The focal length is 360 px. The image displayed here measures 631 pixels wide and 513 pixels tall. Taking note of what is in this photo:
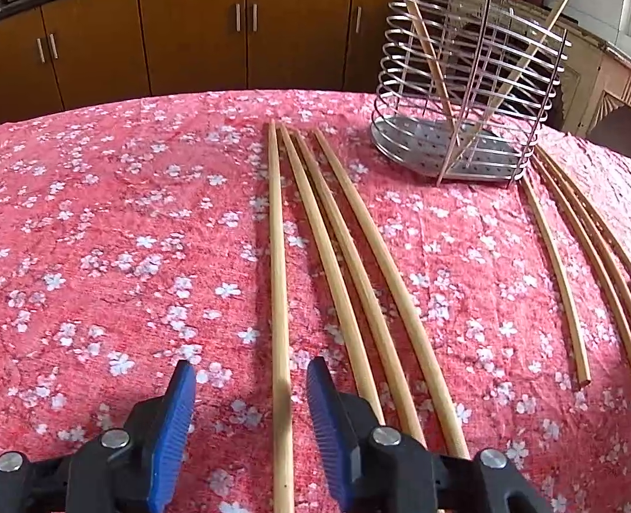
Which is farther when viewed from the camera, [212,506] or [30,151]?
[30,151]

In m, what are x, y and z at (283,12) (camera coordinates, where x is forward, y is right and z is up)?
(1.084, -0.075, 0.873)

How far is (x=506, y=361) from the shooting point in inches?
6.01

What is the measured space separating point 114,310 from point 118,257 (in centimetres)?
3.4

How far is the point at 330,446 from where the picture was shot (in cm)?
8.2

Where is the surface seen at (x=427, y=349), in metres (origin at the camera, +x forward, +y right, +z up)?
(0.147, 0.049, -0.038)

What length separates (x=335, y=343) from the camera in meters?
0.150

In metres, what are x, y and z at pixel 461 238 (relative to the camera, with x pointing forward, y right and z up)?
(0.210, 0.090, 0.012)

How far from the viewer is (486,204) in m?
0.240

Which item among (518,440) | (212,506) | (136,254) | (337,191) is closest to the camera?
(212,506)

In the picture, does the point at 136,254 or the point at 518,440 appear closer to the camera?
the point at 518,440

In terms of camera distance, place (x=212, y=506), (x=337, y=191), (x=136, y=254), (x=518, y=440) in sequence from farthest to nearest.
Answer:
(x=337, y=191) > (x=136, y=254) > (x=518, y=440) > (x=212, y=506)

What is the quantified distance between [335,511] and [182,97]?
0.339 metres

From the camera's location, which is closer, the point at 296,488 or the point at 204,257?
the point at 296,488

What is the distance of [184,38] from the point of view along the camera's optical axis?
1075 millimetres

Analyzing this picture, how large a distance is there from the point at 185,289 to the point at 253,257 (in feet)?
0.121

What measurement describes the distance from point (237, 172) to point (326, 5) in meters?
1.223

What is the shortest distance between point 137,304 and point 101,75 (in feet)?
4.505

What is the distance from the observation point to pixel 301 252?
182 mm

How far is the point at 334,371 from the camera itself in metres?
0.141

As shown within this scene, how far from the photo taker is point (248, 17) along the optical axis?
107.6cm

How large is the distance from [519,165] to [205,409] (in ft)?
0.893

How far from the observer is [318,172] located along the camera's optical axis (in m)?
0.226
